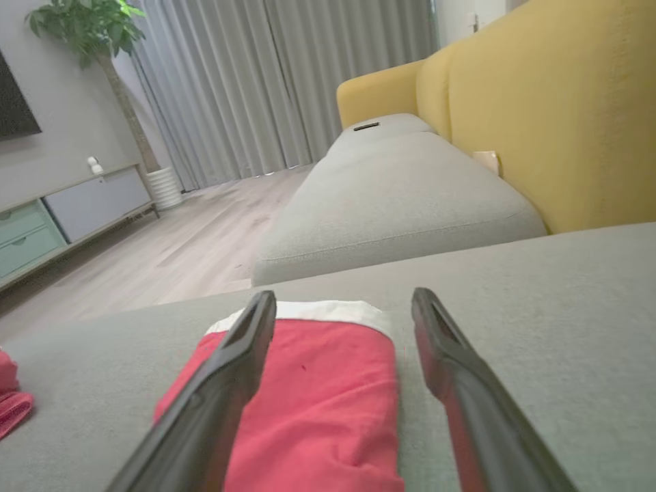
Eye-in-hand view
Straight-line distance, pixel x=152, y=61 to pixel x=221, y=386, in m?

About 4.321 m.

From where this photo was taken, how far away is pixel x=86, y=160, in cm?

About 285.3 cm.

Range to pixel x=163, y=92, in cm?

About 365.8 cm.

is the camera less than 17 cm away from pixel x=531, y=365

Nope.

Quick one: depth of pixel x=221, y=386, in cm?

About 7.0 cm.

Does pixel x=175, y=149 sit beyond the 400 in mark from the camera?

Nope.

